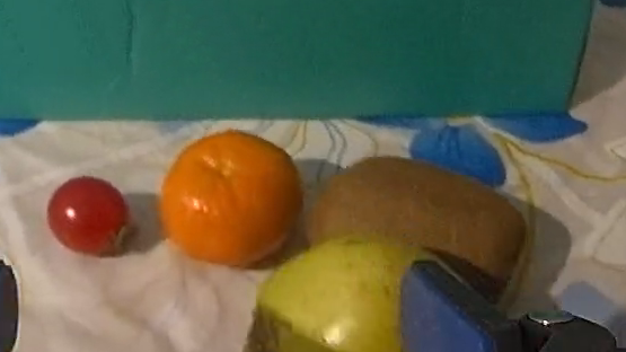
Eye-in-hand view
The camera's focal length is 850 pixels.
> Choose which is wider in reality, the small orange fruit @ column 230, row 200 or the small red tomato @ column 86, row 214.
the small orange fruit
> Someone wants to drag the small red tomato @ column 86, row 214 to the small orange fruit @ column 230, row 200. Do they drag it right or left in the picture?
right
